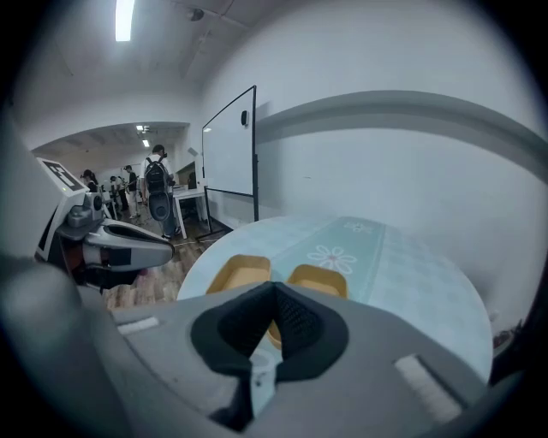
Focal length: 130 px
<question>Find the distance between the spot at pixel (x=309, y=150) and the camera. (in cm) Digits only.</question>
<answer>91.2</answer>
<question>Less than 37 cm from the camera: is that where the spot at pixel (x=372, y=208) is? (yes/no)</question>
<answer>no</answer>
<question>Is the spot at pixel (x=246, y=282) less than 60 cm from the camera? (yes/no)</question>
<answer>yes</answer>
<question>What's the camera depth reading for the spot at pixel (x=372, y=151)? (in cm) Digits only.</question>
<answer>62.2</answer>
